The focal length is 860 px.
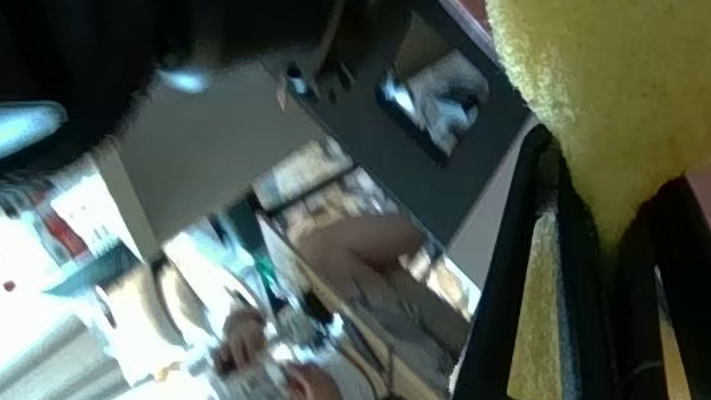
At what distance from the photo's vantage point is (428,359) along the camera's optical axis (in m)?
1.632

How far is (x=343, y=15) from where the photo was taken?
40.6cm

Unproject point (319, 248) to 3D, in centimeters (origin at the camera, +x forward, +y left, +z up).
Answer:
(187.5, 6.6, -10.2)

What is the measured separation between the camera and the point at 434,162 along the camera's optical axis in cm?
41.8

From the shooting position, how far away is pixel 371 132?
444 mm

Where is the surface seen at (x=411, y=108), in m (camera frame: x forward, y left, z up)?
(0.418, -0.029, 0.044)

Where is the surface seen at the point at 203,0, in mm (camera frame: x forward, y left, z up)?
(366, 60, 82)

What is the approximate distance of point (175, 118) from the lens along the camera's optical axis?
4.812 ft

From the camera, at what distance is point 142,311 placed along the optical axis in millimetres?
3522

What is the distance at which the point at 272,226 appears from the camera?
1.897 m

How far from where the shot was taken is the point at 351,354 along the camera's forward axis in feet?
5.812

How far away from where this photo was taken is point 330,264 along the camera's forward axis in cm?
183.5
